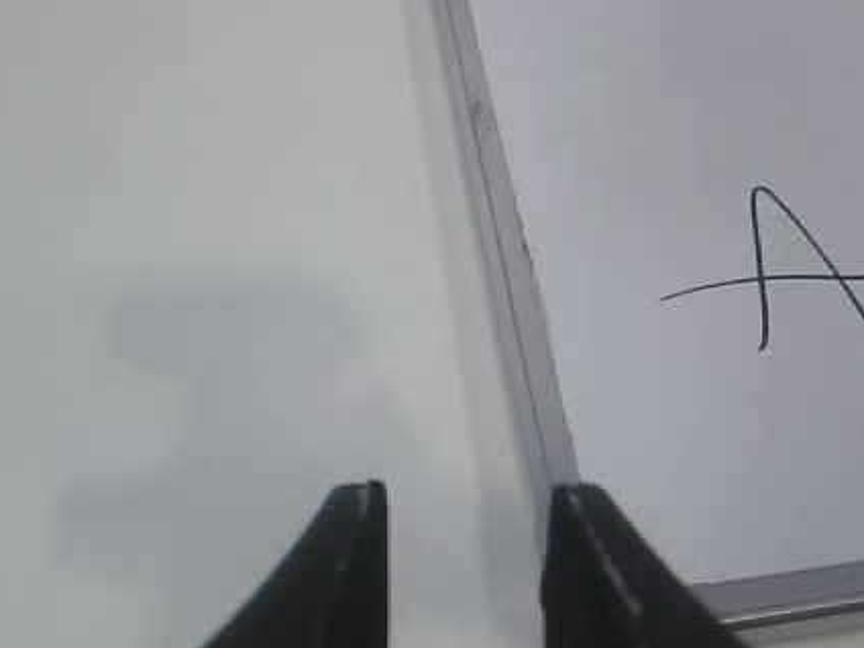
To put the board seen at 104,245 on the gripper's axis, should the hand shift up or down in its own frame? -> Down
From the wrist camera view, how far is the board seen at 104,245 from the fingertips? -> Approx. 34.7 cm
